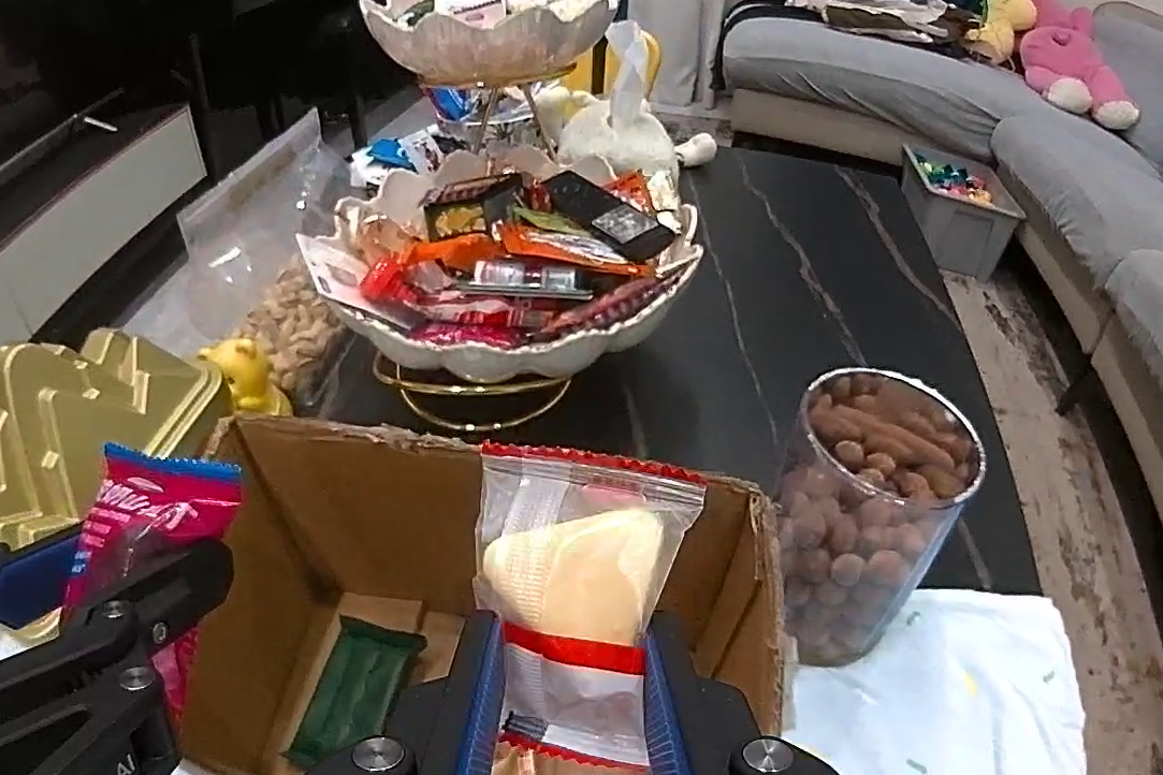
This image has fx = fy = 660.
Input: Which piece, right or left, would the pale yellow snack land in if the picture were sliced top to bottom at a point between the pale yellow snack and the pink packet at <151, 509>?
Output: right
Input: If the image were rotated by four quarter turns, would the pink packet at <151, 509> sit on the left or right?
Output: left
